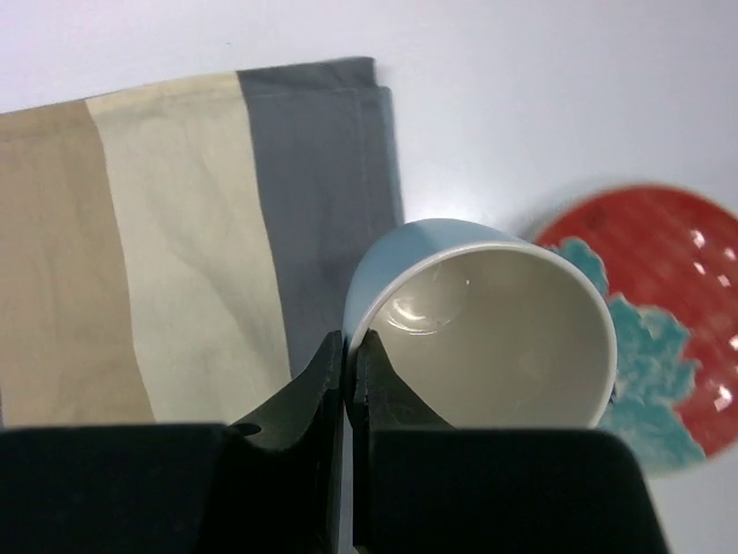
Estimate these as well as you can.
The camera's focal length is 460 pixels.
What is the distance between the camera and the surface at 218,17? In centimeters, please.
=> 33.9 centimeters, roughly.
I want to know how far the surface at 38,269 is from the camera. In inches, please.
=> Approximately 13.0 inches.
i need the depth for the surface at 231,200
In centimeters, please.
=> Depth: 33.8 centimeters.
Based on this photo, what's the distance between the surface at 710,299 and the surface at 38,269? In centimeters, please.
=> approx 50.8 centimeters
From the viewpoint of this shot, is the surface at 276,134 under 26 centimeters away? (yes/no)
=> No.
